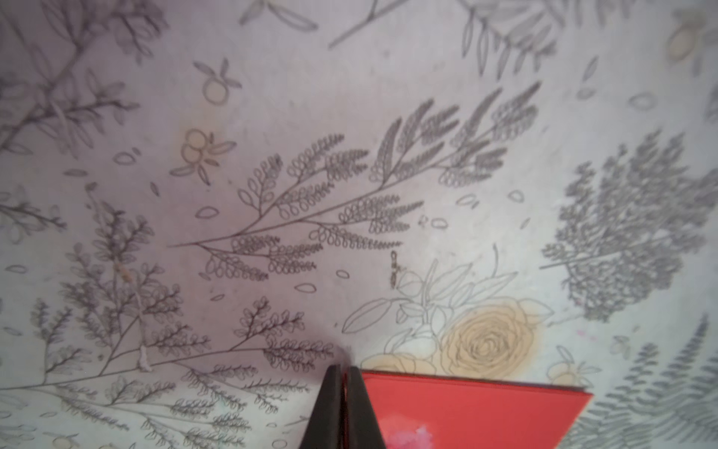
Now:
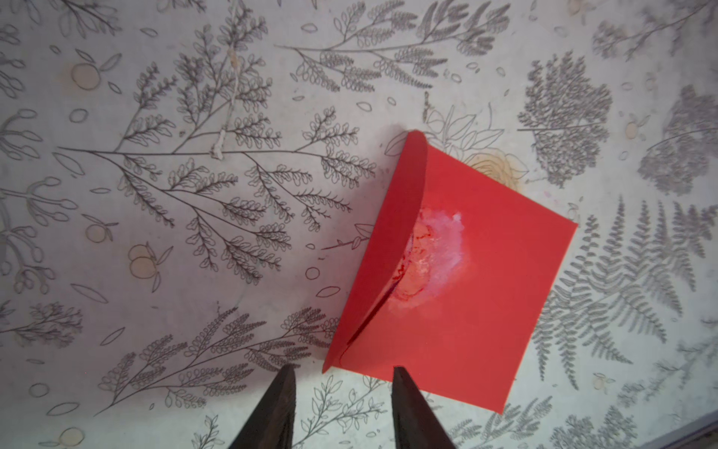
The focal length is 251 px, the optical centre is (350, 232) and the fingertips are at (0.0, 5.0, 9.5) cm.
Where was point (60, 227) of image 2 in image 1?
[30, 443]
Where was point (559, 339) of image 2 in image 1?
out of view
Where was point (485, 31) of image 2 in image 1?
[489, 143]
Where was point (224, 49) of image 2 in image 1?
[109, 265]
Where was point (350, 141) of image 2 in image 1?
[295, 327]
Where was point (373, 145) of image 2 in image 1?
[326, 326]
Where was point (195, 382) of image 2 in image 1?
out of view
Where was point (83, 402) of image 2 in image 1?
out of view
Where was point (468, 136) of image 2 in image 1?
[459, 291]
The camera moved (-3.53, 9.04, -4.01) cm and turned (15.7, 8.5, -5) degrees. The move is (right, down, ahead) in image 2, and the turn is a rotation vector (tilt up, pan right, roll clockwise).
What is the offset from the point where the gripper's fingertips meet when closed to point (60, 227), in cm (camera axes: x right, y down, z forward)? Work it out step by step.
Match in image 1: (30, 443)
Lens distortion: small
With the camera's turn undone = (30, 443) rotated by (-15.7, -8.5, 5) degrees = (-321, 659)
Parallax in y = 659 - 227 = 432 px
Pixels from centre = 659 - 232 = 427 px
Depth = (focal length * move down - pixels from centre * move ahead) / parallax = (251 * 9.04 - 427 * (-4.01)) / 432 = (2269.04 - (-1712.27)) / 432 = 3981.31 / 432 = 9.2 cm
Right of the camera = (x - centre x) * depth / focal length = (60 - 350) * 9.2 / 251 = -10.6 cm
Down from the camera = (y - centre y) * depth / focal length = (227 - 232) * 9.2 / 251 = -0.2 cm
From the fingertips = (right, down, depth) - fingertips = (-10.6, -0.2, 9.2) - (0.0, 5.0, 9.5) = (-10.6, -5.2, -0.3) cm
Is that point where the fingertips would close? no
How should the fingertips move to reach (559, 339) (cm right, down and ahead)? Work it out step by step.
Match in image 1: out of view, so can't triangulate
Depth ~ 14.7 cm
Right of the camera ~ 12.3 cm
Down from the camera ~ 5.8 cm
From the fingertips = (right, down, depth) - fingertips = (12.3, 5.8, 14.7) - (0.0, 5.0, 9.5) = (12.3, 0.8, 5.2) cm
Is that point where the fingertips would close? no
